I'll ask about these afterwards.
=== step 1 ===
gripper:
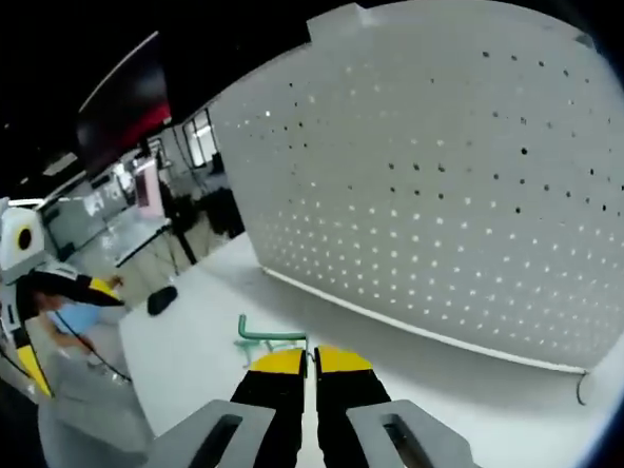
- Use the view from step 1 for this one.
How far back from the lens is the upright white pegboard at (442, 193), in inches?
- Along the camera's viewing axis, the upright white pegboard at (442, 193) is 6.9 inches out.
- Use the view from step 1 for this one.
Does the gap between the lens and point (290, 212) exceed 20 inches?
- no
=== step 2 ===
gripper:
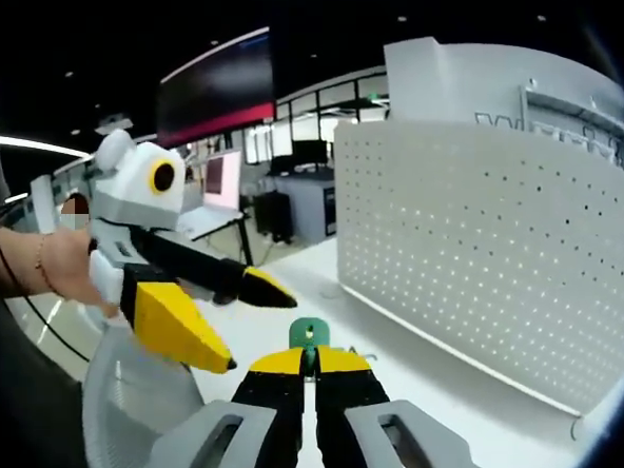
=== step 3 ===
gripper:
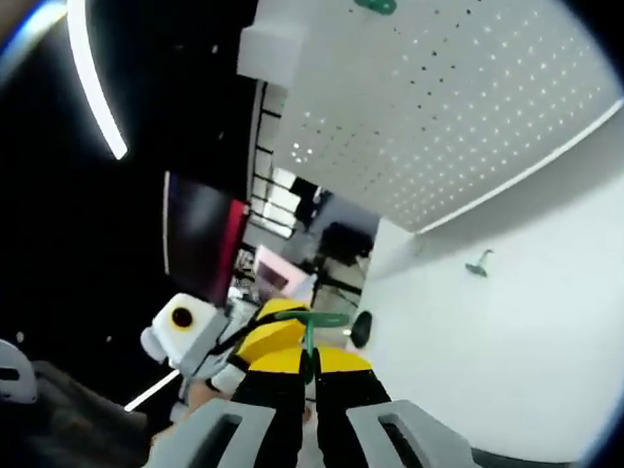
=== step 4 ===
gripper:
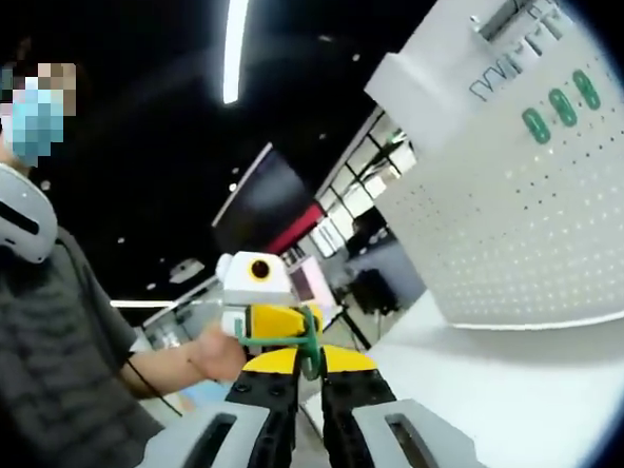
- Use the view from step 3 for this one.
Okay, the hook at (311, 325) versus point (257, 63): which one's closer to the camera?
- Weighing the hook at (311, 325) against point (257, 63) for camera distance, the nearer is the hook at (311, 325).
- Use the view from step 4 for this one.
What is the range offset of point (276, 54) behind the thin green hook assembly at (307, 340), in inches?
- Seen from the camera, point (276, 54) lies further off than the thin green hook assembly at (307, 340) by about 57.8 inches.
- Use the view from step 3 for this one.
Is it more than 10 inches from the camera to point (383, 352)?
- yes
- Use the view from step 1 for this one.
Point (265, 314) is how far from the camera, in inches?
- Point (265, 314) appears at a camera distance of 14.8 inches.
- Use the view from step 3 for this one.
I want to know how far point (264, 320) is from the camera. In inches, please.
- Measured from the camera, point (264, 320) is 5.9 inches away.
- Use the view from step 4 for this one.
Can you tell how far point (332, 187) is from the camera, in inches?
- Along the camera's viewing axis, point (332, 187) is 222.8 inches out.
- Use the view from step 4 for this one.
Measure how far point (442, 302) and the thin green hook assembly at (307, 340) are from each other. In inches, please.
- The distance of point (442, 302) from the thin green hook assembly at (307, 340) is about 17.8 inches.
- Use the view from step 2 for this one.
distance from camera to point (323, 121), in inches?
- Point (323, 121) is at a depth of 166.4 inches.
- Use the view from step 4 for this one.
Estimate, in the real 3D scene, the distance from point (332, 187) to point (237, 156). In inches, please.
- The real-world distance between point (332, 187) and point (237, 156) is approximately 130.4 inches.
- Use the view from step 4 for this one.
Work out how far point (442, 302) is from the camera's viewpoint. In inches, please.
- The estimated depth of point (442, 302) from the camera is 17.2 inches.
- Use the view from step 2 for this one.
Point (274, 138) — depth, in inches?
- The camera is separated from point (274, 138) by 208.9 inches.
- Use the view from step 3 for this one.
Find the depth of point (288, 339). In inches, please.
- The distance between the lens and point (288, 339) is 4.8 inches.
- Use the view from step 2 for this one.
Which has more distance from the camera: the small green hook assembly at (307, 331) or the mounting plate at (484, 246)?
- Comparing the mounting plate at (484, 246) with the small green hook assembly at (307, 331), the object at greater depth is the mounting plate.
